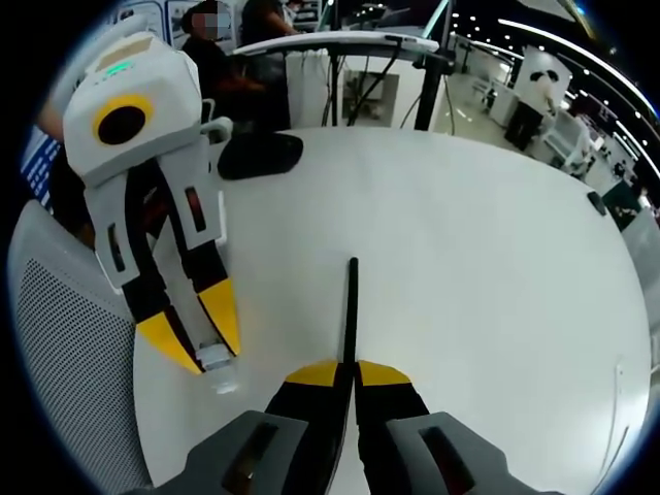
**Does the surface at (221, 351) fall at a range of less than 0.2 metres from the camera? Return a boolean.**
True

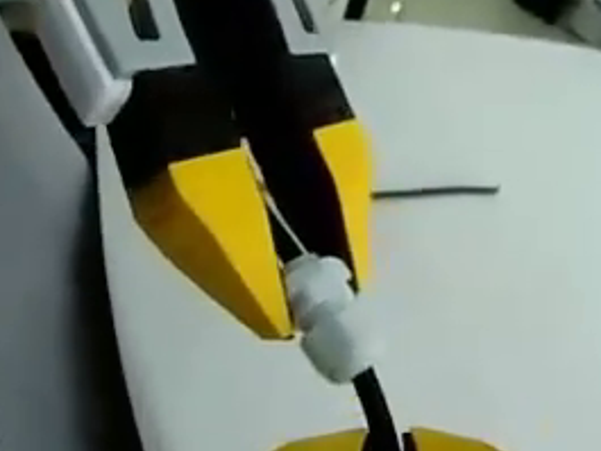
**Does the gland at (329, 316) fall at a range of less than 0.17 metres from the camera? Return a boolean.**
True

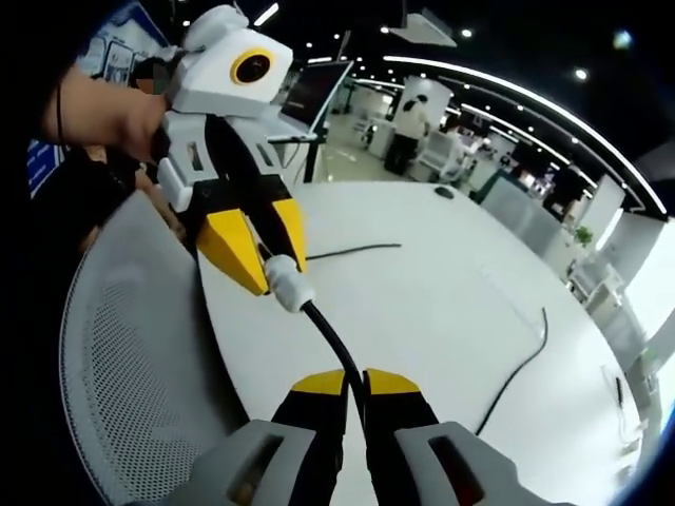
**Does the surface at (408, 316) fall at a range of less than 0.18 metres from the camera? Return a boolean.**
False

